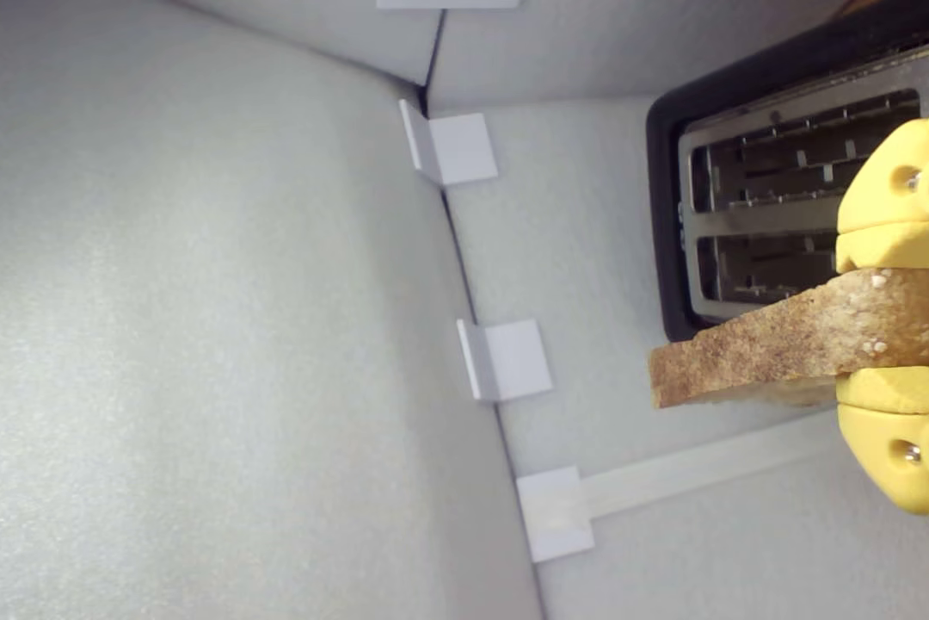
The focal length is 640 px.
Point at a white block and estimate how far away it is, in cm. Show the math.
Position in the image: (502, 347)
Edge pixels: (497, 326), (514, 397)
Span in the image = √((514 - 497)² + (397 - 326)²) = 73 px
Physical span ≈ 7.1 cm
Distance = focal length · physical span / span in the image = 640 · 7.1 / 73 = 62.2 cm
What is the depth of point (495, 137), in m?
0.703
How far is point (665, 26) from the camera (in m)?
0.649
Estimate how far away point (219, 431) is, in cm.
38.5
